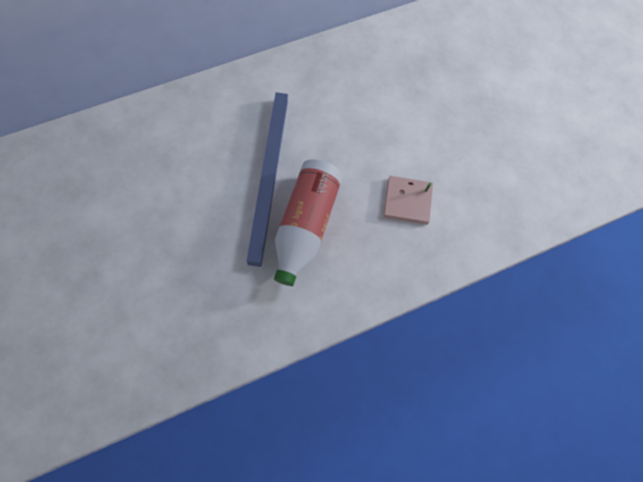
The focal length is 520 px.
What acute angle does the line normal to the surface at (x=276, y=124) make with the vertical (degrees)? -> 0°
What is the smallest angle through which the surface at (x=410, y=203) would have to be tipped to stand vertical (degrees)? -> 90°
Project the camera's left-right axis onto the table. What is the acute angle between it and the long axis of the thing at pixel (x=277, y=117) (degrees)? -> 83°
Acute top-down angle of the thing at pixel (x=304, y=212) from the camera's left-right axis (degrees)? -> 72°
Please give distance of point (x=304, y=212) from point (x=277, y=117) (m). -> 0.19 m
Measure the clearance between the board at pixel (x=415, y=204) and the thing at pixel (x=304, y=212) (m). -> 0.07 m
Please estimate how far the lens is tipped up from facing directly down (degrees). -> 19°
